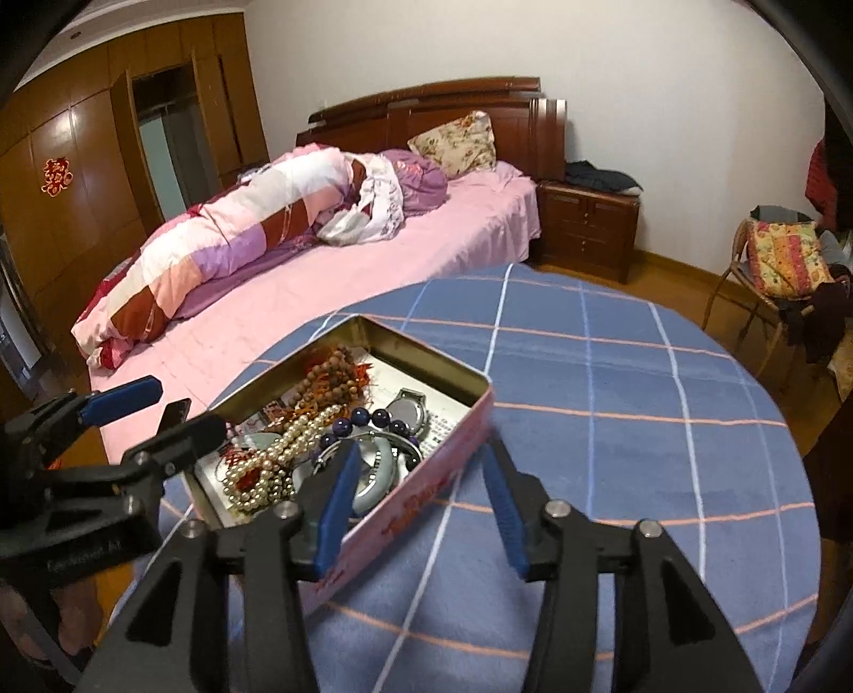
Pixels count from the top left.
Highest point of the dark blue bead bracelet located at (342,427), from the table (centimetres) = 3.2
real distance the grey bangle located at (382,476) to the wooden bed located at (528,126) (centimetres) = 183.1
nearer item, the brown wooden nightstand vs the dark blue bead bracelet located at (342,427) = dark blue bead bracelet
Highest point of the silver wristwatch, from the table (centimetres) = 1.5
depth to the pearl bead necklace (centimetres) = 19.7
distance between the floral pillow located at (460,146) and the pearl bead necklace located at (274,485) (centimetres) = 172.9
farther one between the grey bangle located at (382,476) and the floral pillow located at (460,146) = floral pillow
